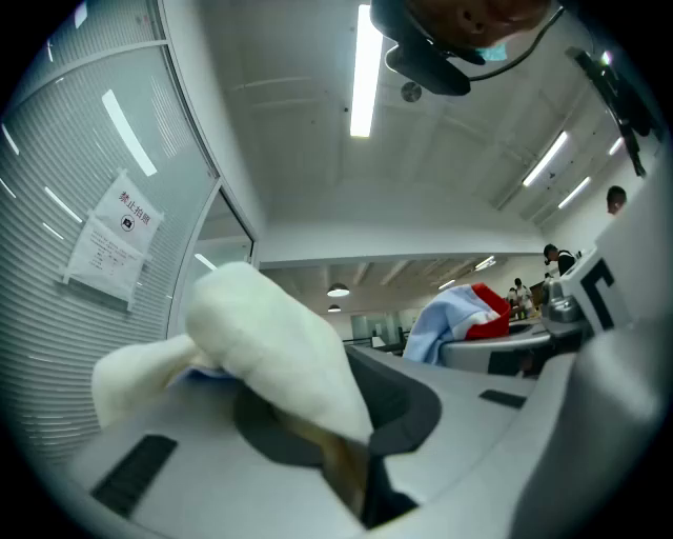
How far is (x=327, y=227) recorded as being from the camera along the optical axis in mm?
2271

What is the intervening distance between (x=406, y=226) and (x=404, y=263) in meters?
3.272

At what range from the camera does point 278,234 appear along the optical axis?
7.195ft

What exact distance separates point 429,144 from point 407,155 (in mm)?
406

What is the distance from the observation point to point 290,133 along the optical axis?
170.6cm

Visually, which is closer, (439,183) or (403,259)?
(403,259)

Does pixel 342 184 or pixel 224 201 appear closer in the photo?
pixel 224 201

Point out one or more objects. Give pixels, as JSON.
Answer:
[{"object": "paper notice", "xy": [110, 243]}]

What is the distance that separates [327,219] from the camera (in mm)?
2339

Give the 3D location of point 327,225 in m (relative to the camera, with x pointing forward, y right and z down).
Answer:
(2.291, -0.116, -0.636)

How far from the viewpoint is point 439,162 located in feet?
7.185

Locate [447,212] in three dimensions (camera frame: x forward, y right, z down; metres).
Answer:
(2.563, 2.141, -1.084)

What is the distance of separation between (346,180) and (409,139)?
1245 millimetres

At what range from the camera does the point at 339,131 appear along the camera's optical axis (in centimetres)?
175.8

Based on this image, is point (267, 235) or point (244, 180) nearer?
point (244, 180)

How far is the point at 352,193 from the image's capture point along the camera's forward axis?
2.546 m

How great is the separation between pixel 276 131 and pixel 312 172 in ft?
2.754

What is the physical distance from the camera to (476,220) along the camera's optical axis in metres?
2.565
